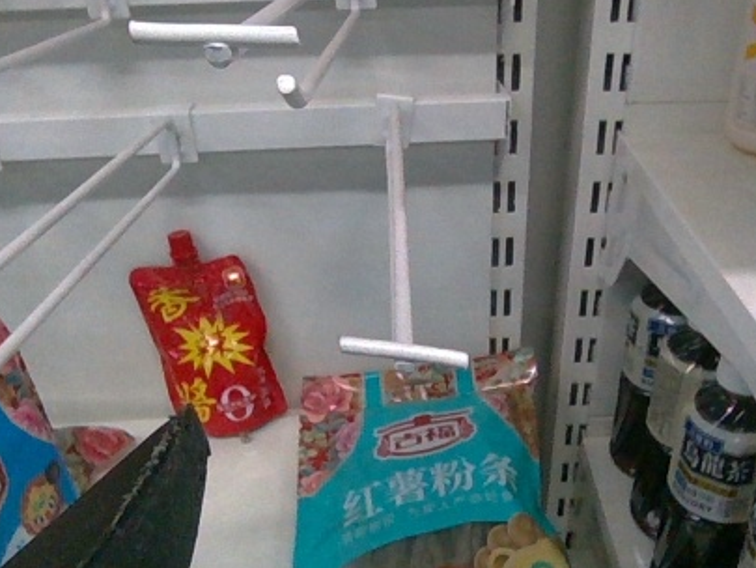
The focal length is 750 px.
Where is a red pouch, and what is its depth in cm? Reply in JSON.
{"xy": [206, 354], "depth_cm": 59.8}
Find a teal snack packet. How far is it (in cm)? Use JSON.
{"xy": [437, 557], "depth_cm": 46.1}
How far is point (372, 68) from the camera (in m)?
0.514
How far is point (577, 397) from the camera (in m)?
0.688
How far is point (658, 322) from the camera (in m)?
0.566
